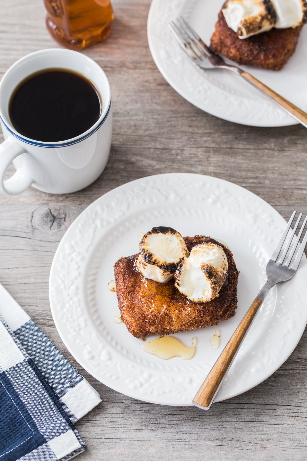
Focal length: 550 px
> Where along the depth axis is the black coffee located at <54, 105>, counting from the camera? Tell me briefly.
Around 48.8 centimeters.
> What depth does the camera see the syrup puddle located at <169, 348> at? Answer in a sentence.
Its depth is about 46.0 centimeters.
> Depth estimate for the golden brown crust located at <168, 301>, please. Tell me briefly.
Somewhere near 45.7 centimeters.
> So how far away from us is the wooden fork handle located at <225, 359> in this picture? Tell me briefly.
Somewhere near 43.5 centimeters.
